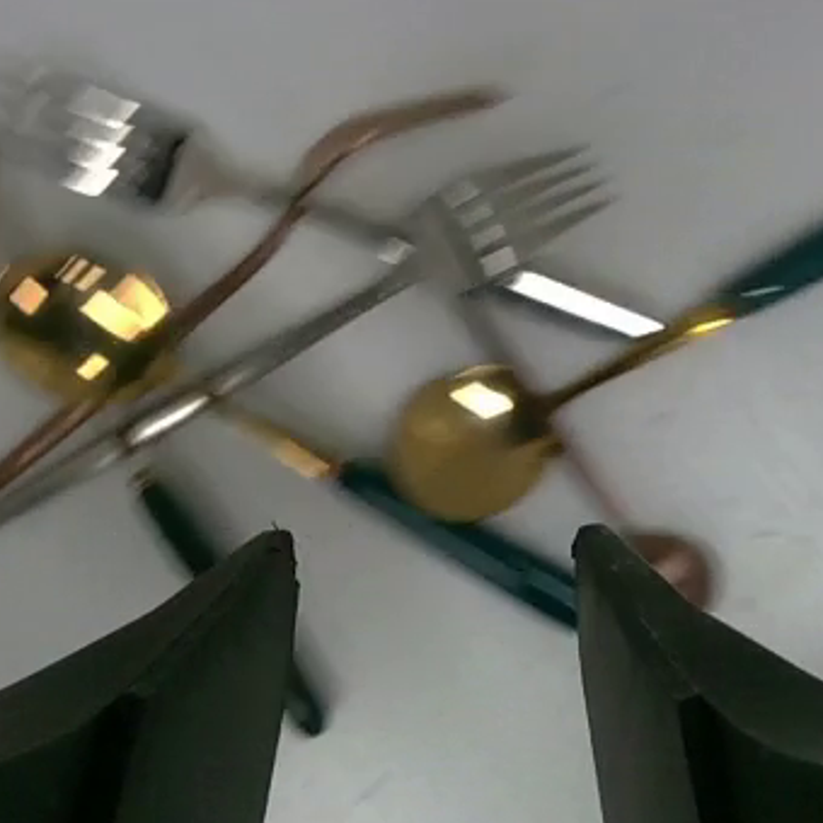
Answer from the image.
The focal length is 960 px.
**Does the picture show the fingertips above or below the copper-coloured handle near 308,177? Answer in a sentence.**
In the picture, the fingertips are below the copper-coloured handle near 308,177.

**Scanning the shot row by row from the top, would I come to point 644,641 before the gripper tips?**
No.

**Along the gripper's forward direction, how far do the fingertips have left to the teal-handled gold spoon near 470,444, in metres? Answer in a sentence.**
The remaining forward travel before the fingers are even with the teal-handled gold spoon near 470,444 is 0.081 metres.

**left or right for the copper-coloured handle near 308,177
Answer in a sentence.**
Relative to the end effector, the copper-coloured handle near 308,177 falls on the left.

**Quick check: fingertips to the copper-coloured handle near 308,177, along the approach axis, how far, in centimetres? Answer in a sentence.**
Along the gripper's pointing direction, the copper-coloured handle near 308,177 lies ahead of the fingertips by 14.3 centimetres.

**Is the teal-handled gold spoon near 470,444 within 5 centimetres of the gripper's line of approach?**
No.

